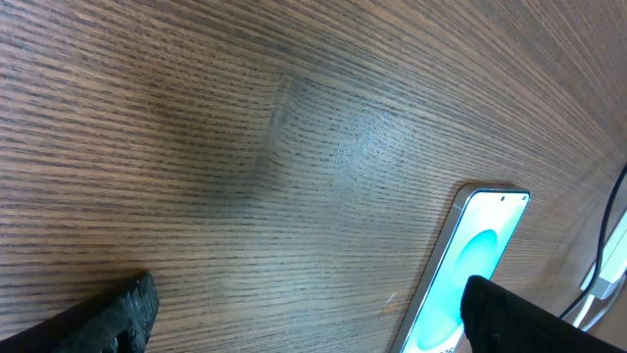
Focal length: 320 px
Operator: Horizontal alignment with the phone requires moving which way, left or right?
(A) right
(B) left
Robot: A
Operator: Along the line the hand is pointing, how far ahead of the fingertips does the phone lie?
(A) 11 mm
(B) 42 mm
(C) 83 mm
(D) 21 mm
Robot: C
